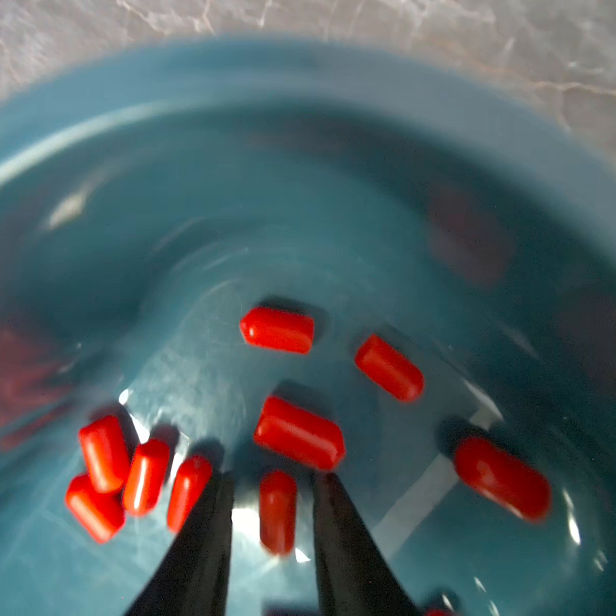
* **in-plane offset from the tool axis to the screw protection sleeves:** right: 0.8 centimeters, then up: 1.8 centimeters
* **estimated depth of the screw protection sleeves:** 9.1 centimeters
